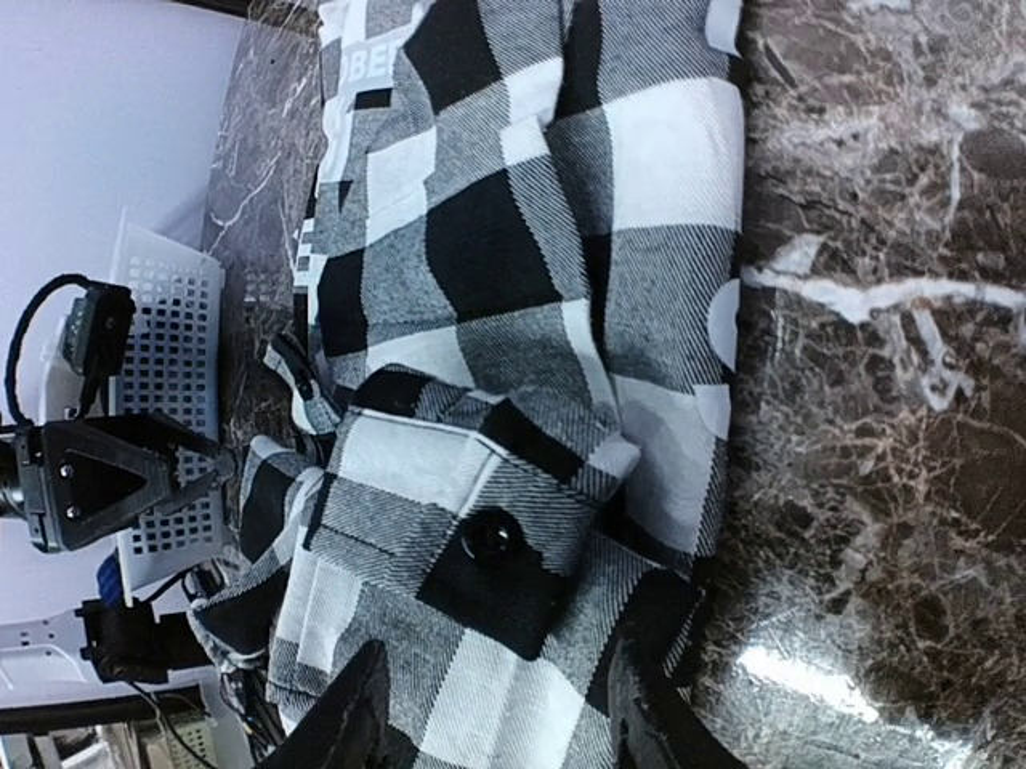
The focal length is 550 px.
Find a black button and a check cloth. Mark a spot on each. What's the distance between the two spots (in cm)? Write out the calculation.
Black button: pixel (492, 535), depth ≈ 11.3 cm
Check cloth: pixel (500, 503), depth ≈ 11.3 cm
Difference across the image ≈ 0.7 cm
Depth difference = 11.3 - 11.3 = 0.0 cm
Straight-line distance = √(difference across the image² + depth difference²) = √(0.7² + 0.0²) = 0.7 cm
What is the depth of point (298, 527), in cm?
16.3
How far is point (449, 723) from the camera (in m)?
0.120
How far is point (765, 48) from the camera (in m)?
0.108
